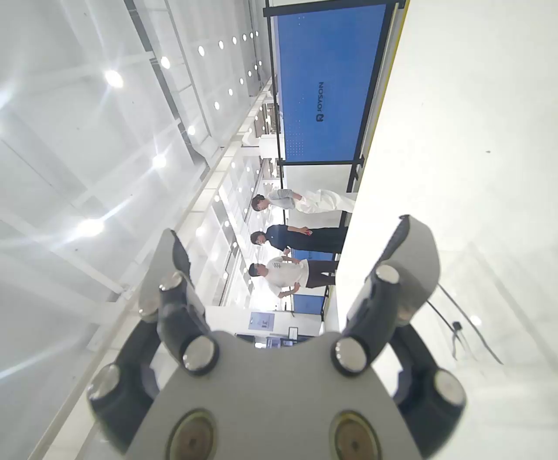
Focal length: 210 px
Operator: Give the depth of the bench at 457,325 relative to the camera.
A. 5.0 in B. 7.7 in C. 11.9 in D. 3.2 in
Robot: B.
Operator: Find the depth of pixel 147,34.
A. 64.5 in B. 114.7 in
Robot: B.
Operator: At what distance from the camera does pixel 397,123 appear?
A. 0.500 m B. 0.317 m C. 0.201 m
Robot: B.
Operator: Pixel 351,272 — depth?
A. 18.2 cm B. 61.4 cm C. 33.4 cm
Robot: B.
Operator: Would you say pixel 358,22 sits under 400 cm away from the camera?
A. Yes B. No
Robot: A.
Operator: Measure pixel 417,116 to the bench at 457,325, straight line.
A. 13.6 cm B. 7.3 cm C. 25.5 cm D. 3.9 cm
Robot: C.
